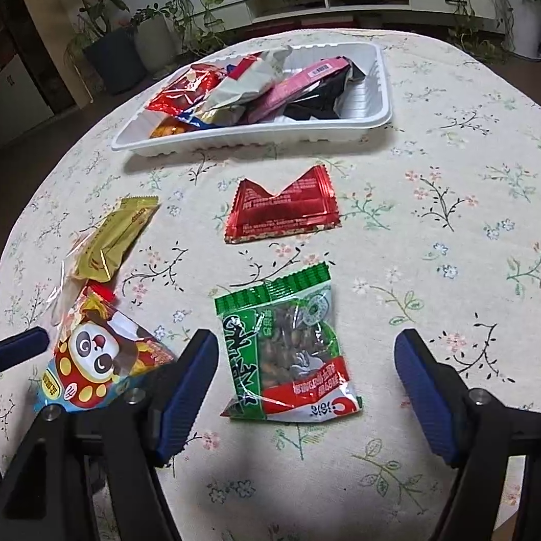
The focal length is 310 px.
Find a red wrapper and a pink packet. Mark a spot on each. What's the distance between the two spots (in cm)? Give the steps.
Red wrapper: pixel (304, 206), depth ≈ 18.9 cm
Pink packet: pixel (296, 84), depth ≈ 26.3 cm
Difference across the image ≈ 13.0 cm
Depth difference = 26.3 - 18.9 = 7.4 cm
Distance = √(difference across the image² + depth difference²) = √(13.0² + 7.4²) = 15.0 cm
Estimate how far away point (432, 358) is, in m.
0.091
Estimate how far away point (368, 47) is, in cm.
30.6
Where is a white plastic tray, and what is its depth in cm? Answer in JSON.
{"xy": [137, 132], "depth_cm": 29.2}
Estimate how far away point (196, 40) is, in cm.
157.8
